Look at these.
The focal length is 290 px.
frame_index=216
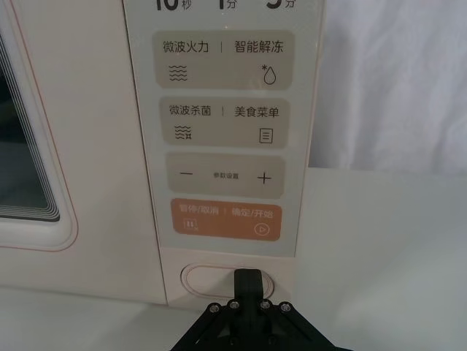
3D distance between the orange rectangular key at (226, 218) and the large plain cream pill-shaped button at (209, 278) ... 4.7 centimeters.
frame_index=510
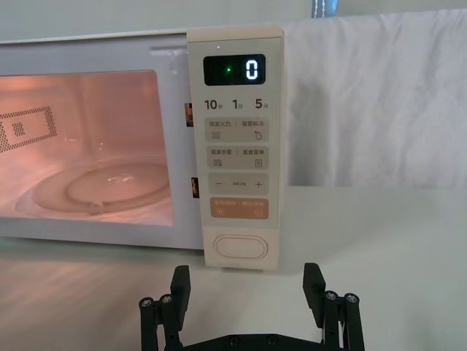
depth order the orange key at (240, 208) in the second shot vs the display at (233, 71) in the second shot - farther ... The orange key.
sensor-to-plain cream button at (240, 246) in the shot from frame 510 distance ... 30.8 centimeters.
